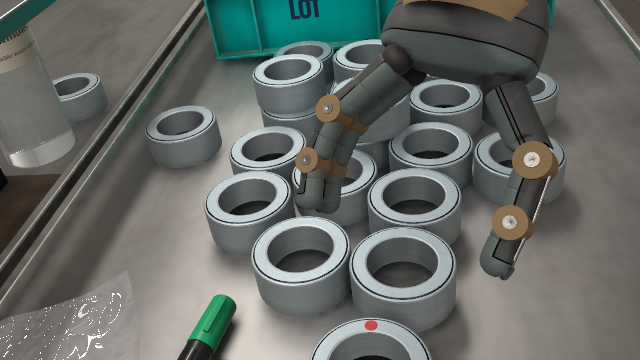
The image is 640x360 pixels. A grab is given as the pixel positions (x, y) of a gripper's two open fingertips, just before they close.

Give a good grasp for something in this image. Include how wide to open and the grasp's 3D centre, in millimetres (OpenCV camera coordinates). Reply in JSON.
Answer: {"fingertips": [[140, 155], [230, 130]], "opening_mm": 89, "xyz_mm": [-129, -36, 564]}

